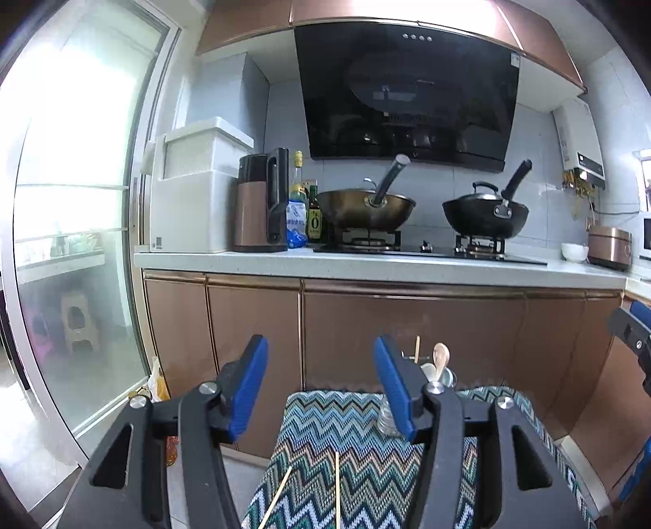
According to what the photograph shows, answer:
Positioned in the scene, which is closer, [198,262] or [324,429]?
[324,429]

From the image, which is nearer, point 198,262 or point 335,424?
point 335,424

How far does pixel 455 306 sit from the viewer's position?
505 mm

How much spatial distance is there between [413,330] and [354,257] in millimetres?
213

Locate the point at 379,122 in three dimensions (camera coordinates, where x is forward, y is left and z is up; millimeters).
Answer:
(847, -226, 601)

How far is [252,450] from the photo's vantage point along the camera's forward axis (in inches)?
27.60

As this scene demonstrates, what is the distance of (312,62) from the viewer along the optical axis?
0.667 m

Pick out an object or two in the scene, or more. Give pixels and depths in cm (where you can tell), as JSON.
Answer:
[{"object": "zigzag-patterned cloth", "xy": [350, 422], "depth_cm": 46.8}, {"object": "glass holder", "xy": [386, 418]}]

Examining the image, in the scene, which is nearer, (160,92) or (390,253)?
(390,253)

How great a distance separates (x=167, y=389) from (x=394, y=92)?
1309 mm

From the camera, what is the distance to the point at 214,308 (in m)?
0.608

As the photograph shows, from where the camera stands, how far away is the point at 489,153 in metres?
0.819

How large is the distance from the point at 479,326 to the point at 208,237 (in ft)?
2.292

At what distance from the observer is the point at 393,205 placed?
667 mm

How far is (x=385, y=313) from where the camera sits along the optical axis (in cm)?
53.4

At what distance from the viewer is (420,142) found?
0.887 m

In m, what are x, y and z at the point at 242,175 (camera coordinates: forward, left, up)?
(0.591, 0.208, 0.254)

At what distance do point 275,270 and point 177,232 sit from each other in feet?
1.010
